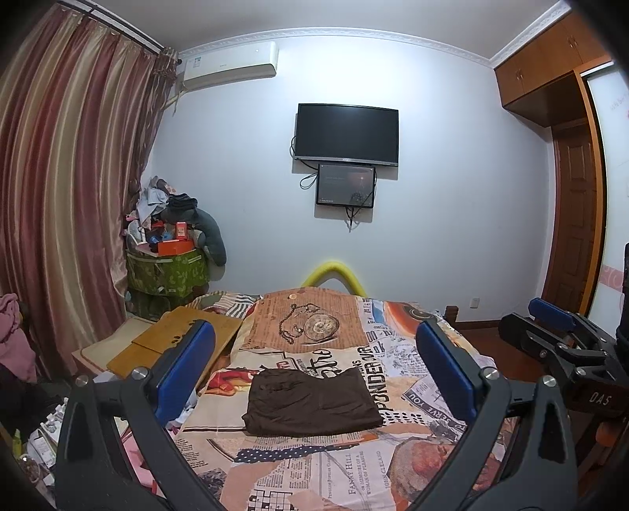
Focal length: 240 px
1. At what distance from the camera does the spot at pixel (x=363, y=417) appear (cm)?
about 36 centimeters
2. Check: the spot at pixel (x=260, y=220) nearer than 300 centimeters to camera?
yes
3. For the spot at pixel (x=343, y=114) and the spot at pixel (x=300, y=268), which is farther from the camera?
the spot at pixel (x=300, y=268)
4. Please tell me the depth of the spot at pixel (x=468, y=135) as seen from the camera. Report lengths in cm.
about 147 centimeters
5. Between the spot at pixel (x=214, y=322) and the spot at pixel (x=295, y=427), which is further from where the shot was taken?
the spot at pixel (x=214, y=322)
